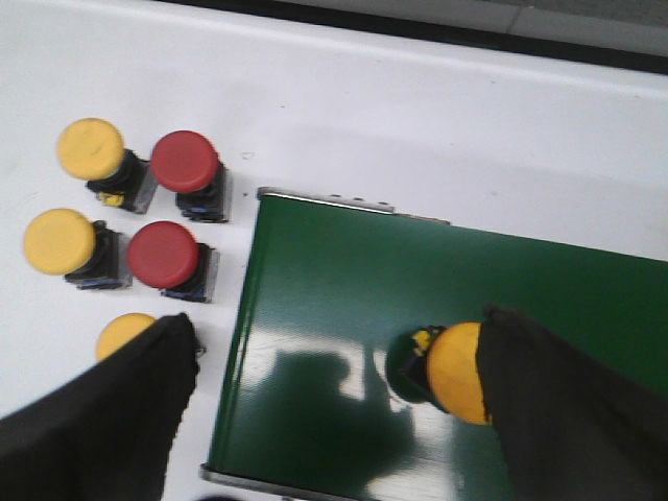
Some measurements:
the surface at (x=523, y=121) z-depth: 390 millimetres
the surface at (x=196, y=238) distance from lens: 362 millimetres
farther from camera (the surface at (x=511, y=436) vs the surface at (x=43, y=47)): The surface at (x=43, y=47)
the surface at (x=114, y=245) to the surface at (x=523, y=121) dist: 302 millimetres
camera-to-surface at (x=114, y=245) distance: 327 millimetres
